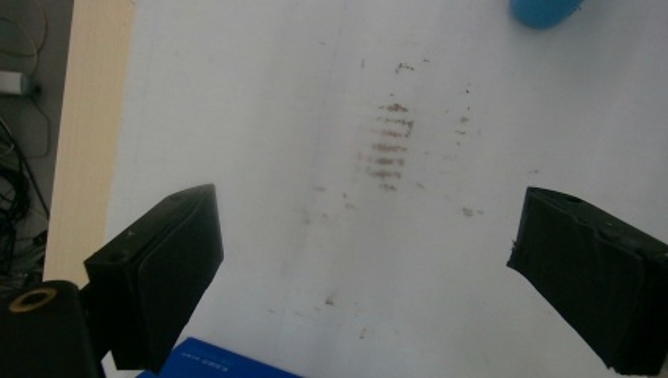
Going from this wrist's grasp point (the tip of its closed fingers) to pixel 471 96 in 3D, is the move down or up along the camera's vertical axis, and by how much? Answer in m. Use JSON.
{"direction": "up", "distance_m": 0.082}

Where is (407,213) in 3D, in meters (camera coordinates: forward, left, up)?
(0.290, -0.062, -0.020)

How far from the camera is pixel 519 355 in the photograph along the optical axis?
281mm

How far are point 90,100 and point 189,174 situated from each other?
0.15m

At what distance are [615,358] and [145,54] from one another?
389 millimetres

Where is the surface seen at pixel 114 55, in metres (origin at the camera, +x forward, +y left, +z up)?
(0.345, 0.224, 0.136)

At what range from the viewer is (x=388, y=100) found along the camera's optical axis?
0.939ft

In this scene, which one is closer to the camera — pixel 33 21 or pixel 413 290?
pixel 413 290

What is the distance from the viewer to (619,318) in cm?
6.1

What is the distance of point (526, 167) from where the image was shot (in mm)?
269

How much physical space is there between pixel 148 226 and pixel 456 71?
264 millimetres

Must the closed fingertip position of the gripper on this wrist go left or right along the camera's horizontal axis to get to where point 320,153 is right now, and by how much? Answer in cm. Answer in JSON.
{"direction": "left", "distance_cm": 2.2}

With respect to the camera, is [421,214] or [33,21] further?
[33,21]

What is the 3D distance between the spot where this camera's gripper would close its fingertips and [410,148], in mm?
185

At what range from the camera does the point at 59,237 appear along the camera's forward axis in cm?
38.1

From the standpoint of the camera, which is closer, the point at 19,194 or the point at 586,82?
the point at 586,82

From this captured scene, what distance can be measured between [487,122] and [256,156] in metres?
0.20

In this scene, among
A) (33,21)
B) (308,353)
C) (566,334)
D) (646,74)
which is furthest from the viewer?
(33,21)

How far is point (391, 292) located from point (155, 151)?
26.1cm

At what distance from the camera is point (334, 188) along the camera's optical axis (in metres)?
0.30

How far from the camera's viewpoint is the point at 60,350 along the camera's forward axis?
50mm

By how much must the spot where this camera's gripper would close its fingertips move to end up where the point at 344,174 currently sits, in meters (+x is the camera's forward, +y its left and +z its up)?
(0.185, 0.001, 0.021)

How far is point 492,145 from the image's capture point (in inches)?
10.74

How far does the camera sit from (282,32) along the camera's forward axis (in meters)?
0.30

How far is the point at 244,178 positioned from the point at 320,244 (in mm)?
93

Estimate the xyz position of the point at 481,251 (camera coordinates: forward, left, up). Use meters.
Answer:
(0.281, -0.121, -0.051)

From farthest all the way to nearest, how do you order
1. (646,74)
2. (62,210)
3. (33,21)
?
1. (33,21)
2. (62,210)
3. (646,74)
